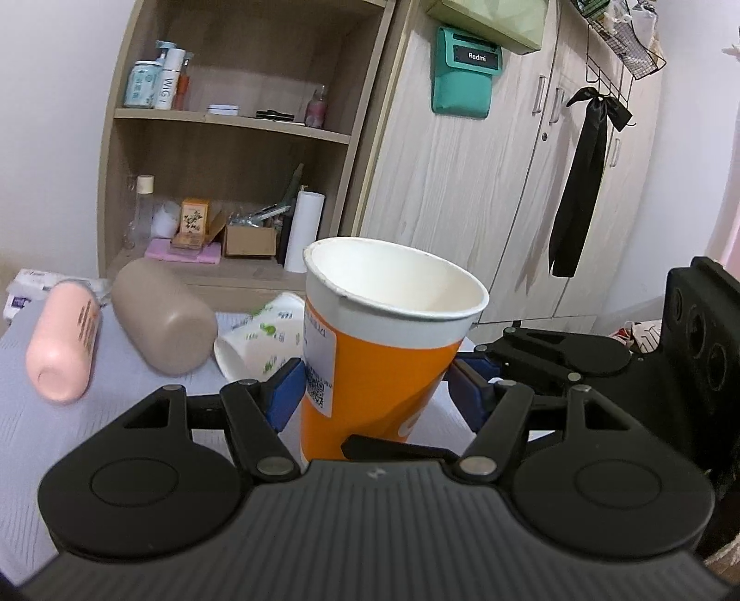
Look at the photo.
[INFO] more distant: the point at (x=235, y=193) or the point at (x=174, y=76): point at (x=235, y=193)
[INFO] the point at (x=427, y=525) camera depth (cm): 4.2
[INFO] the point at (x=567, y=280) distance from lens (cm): 99.4
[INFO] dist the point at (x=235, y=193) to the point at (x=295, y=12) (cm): 48.4
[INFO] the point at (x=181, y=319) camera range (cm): 23.8
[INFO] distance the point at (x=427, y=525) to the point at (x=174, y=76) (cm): 71.6
